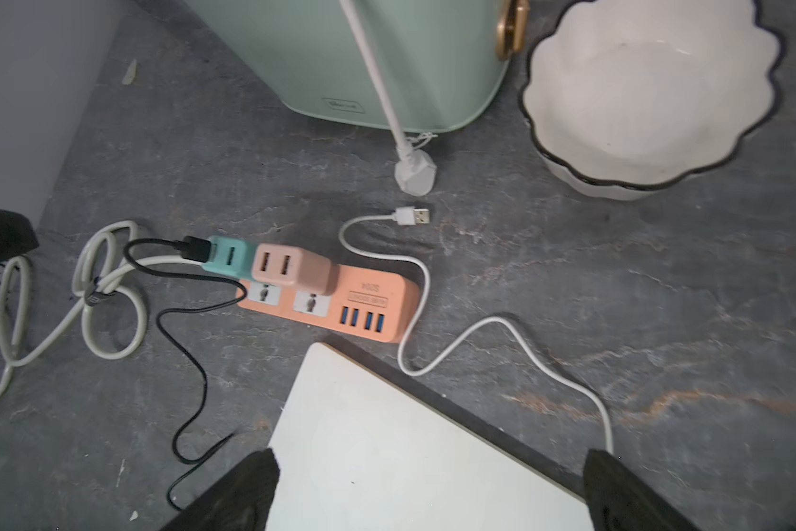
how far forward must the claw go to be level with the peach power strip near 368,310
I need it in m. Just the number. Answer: 0.146
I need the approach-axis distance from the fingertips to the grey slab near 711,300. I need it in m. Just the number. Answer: 0.118
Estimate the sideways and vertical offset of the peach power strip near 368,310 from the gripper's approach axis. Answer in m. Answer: 0.049 left; 0.037 down
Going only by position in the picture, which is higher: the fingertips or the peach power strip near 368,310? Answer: the peach power strip near 368,310
